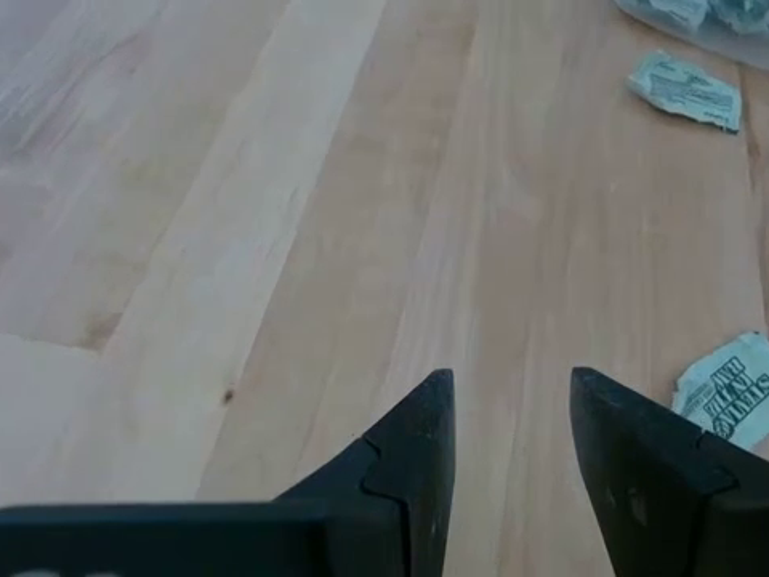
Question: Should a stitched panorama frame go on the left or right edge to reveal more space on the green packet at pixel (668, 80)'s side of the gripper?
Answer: right

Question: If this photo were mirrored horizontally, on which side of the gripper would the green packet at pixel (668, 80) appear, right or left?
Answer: left

